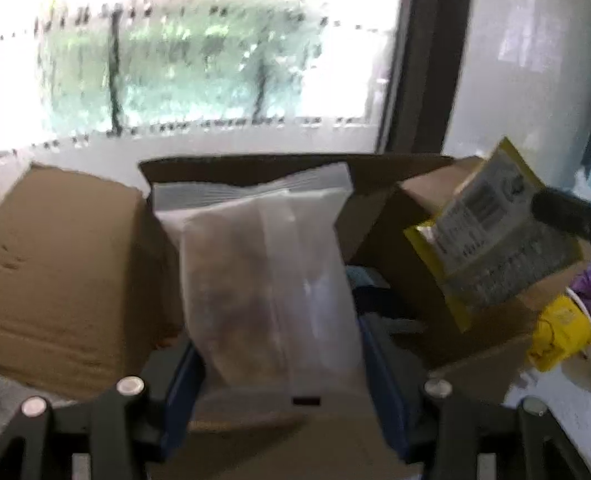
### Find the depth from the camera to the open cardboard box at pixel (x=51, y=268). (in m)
roughly 0.165 m

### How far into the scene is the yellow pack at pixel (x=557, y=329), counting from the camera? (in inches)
roughly 11.1 in

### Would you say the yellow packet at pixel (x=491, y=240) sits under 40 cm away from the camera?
yes

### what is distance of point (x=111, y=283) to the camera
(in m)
roughly 0.185 m

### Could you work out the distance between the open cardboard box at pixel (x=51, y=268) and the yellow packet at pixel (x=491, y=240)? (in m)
roughly 0.269 m

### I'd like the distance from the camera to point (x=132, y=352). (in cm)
roughly 16.3 cm

